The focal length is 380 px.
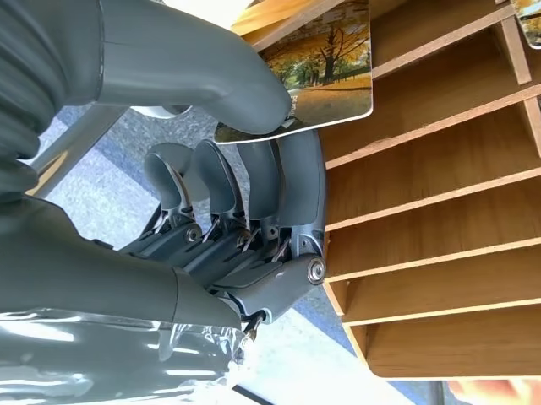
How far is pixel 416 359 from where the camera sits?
0.613 feet

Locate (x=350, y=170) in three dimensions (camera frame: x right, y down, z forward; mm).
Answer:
(39, -16, 184)

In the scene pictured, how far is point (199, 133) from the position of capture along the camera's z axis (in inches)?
44.59

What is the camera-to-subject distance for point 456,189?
0.136 meters

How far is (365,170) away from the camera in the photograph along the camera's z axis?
177 mm

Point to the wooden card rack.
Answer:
(450, 212)

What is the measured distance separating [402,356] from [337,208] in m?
0.088

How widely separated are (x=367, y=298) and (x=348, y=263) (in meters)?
0.025

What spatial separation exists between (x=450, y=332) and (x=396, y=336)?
0.029 meters

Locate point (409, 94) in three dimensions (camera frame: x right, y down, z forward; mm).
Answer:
(55, -43, 147)

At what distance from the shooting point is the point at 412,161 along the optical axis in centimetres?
16.1

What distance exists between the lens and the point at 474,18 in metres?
0.107

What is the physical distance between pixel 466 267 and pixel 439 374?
0.053 meters

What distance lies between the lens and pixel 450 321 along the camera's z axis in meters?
0.188

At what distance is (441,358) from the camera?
0.588 feet
